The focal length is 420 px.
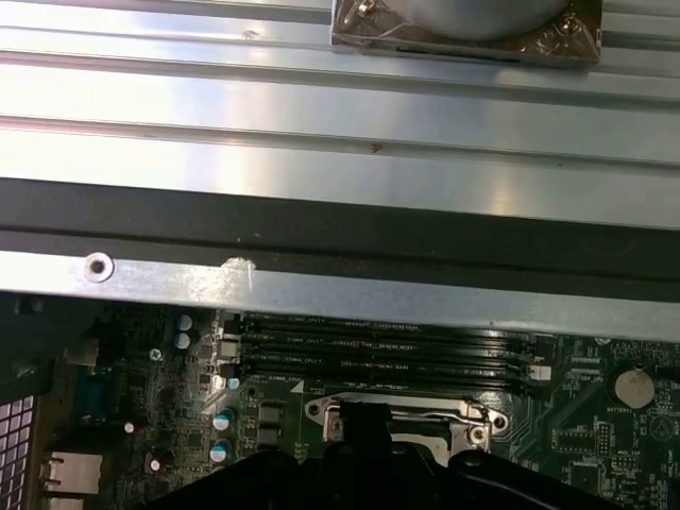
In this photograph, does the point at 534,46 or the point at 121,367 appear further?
the point at 534,46

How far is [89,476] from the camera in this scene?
183 millimetres

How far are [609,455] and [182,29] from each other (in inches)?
13.40

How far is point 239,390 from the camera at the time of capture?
0.21 meters

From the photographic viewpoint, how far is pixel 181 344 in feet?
0.70

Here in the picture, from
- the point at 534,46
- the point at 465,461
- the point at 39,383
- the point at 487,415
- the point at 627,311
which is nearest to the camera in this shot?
the point at 627,311

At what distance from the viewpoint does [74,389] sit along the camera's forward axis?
0.659 feet

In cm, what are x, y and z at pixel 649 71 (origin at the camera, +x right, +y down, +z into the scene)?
(19.0, -11.5, 25.4)

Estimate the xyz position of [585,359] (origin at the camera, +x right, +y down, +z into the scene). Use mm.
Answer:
(129, 52, 218)

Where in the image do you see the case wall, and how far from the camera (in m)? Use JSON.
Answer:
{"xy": [320, 288], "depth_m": 0.071}

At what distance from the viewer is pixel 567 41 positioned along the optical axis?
246mm

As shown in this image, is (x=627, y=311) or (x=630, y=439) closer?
(x=627, y=311)

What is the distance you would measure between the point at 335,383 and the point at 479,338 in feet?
0.25

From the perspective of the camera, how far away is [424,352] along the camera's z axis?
0.22m

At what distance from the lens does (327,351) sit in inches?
8.49

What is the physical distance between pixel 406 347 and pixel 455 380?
0.03 metres

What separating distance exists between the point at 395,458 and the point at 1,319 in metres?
0.12

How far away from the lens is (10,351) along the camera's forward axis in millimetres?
134
